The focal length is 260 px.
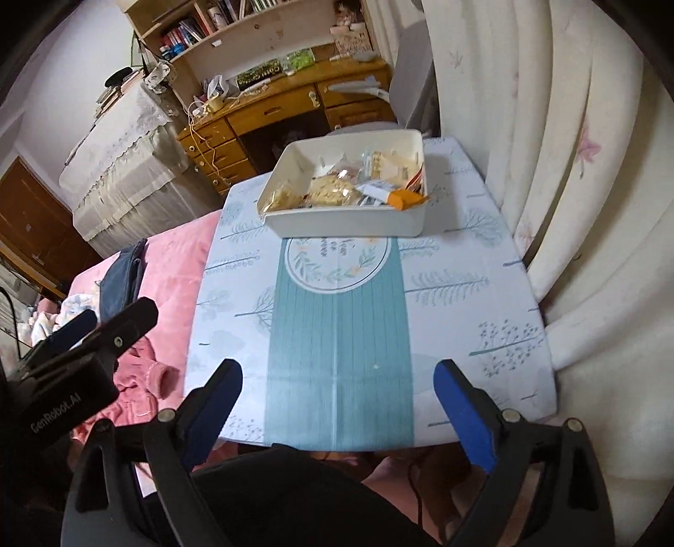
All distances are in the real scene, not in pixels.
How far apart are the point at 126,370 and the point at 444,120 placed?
1.18m

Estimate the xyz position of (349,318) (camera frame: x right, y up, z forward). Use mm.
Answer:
(18, -45, 407)

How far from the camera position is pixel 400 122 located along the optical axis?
36.65 inches

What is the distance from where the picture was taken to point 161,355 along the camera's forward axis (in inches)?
25.24

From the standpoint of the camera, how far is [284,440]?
13.47 inches

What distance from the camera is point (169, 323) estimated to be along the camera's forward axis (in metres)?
0.69

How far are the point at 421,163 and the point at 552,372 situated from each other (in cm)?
41.4

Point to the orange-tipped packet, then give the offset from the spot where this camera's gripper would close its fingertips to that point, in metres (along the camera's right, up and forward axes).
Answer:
[405,198], offset (0.096, 0.169, 0.219)

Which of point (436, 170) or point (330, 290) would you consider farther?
point (436, 170)

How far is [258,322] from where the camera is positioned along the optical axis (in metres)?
0.45

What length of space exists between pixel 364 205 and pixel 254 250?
10.15 inches

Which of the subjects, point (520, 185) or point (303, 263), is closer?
point (520, 185)

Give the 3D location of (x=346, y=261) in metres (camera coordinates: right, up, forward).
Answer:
(0.015, 0.050, 0.456)

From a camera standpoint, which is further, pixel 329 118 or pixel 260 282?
pixel 329 118

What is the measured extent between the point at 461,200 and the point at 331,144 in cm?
31.9

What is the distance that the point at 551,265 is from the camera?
27.6cm

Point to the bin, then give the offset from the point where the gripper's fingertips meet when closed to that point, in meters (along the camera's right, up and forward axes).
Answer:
(346, 221), offset (0.013, 0.153, 0.301)

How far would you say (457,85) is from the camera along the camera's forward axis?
0.39 meters

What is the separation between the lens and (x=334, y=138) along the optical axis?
0.52 meters
